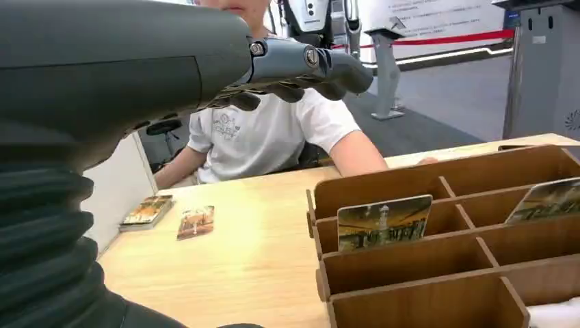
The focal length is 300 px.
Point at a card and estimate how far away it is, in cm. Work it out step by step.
Location: (377, 223)
Edges: (338, 230), (427, 216)
Apparent size = √((427 − 338)² + (230 − 216)²) = 90 px
True size ≈ 5.1 cm
Distance from the camera = focal length × true size ÷ apparent size = 300 × 5.1 ÷ 90 = 17.0 cm
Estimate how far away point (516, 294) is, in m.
0.149
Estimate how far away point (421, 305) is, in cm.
16.4
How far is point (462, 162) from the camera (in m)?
0.214
